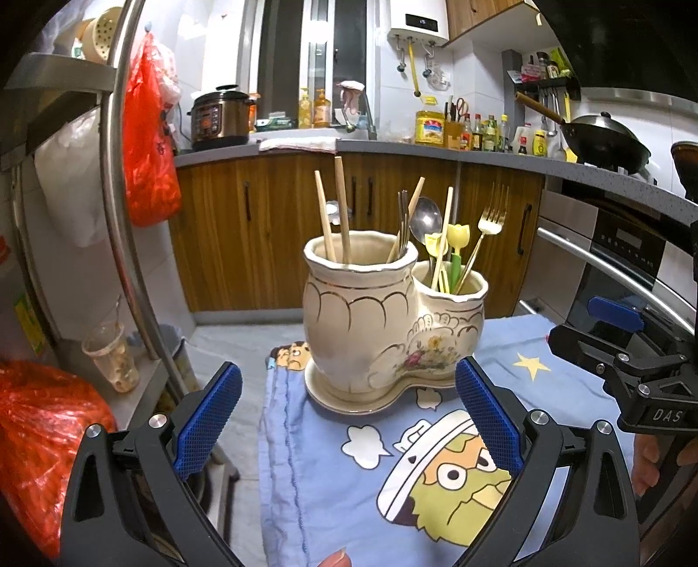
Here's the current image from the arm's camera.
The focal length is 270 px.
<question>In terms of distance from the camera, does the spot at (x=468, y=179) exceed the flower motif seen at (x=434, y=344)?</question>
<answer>yes</answer>
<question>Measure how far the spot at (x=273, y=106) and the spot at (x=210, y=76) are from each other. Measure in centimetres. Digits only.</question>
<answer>45.8</answer>
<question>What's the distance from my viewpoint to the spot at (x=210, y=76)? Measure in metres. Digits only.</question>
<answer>0.948</answer>
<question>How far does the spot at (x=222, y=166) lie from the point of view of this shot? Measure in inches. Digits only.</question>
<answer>33.4</answer>
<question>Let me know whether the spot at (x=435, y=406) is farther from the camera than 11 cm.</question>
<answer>yes</answer>
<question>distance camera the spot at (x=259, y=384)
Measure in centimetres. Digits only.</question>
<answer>89.6</answer>
